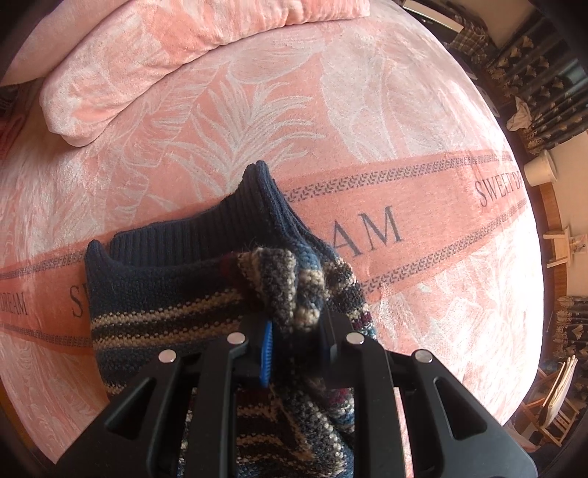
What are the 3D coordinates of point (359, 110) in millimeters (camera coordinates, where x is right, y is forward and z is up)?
(83, 248, 170)

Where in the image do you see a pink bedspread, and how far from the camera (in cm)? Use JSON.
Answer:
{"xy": [331, 110], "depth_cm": 24.1}

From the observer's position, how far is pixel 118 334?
12.2 cm

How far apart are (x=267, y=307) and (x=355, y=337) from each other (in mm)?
41

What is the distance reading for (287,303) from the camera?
0.096 meters

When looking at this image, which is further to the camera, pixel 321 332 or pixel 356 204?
pixel 356 204

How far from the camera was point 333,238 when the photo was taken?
0.724 ft

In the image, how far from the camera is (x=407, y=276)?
0.225 metres

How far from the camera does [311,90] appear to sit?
0.243 m

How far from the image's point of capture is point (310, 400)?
81 mm

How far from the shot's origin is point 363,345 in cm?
7.2

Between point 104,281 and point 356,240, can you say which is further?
point 356,240

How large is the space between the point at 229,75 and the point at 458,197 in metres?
0.359

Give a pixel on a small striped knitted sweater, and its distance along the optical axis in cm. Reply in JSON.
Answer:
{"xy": [165, 294], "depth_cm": 13.5}

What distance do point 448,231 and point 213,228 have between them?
27.0cm

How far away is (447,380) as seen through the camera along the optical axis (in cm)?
5.1

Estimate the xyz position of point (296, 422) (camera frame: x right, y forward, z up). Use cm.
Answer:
(0.1, 7.8, -8.1)

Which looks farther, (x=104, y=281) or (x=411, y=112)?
(x=411, y=112)

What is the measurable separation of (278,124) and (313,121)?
0.134ft

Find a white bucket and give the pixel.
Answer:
[540, 167]
